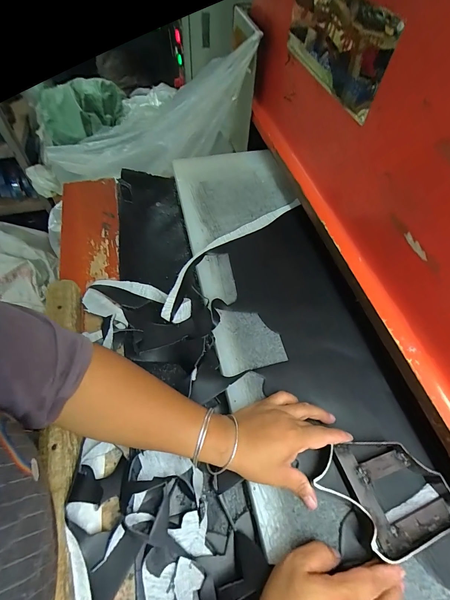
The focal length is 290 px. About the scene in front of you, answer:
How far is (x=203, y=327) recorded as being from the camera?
1.449ft

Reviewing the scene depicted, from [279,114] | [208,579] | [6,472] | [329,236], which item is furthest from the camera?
[279,114]

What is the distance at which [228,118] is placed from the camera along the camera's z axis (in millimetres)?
657

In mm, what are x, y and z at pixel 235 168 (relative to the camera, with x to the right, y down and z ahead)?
(24, -288, 635)

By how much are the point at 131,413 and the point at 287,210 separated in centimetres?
48.0

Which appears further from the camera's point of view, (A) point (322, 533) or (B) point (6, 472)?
(A) point (322, 533)

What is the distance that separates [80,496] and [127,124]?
77.0 centimetres

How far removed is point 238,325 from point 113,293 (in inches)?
8.52

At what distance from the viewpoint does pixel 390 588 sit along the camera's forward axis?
278 mm

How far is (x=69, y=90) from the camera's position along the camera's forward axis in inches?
37.34

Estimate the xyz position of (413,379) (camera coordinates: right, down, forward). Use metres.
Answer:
(0.231, 0.098, 0.354)

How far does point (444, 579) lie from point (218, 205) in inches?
24.05

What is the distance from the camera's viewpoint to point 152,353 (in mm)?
448

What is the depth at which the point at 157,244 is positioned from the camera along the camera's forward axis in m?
0.58

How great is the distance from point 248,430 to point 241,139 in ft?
2.49

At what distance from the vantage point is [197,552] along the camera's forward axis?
1.073 ft

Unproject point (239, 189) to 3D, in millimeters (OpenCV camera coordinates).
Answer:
(31, -230, 601)

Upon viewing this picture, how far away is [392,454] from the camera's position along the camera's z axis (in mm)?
347

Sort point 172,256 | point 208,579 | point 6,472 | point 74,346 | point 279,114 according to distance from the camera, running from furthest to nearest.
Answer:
point 279,114 → point 172,256 → point 208,579 → point 74,346 → point 6,472

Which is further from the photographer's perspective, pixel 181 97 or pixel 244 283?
pixel 181 97

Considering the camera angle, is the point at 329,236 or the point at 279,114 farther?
the point at 279,114

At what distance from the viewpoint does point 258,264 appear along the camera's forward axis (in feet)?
1.67

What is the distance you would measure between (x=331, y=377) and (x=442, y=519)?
0.599 ft
